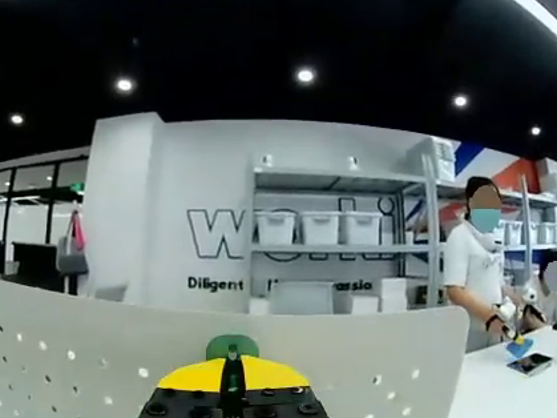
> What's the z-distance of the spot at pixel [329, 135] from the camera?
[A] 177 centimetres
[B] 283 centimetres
[B]
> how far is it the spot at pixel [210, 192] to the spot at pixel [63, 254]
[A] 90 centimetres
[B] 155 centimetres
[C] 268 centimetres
[B]
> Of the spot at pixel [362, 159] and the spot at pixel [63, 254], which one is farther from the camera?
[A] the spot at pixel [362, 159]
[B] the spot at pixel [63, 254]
[A]
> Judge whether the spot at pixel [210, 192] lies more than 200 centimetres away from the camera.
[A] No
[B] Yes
[B]
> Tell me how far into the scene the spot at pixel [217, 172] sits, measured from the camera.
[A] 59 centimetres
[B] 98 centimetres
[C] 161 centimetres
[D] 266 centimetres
[D]
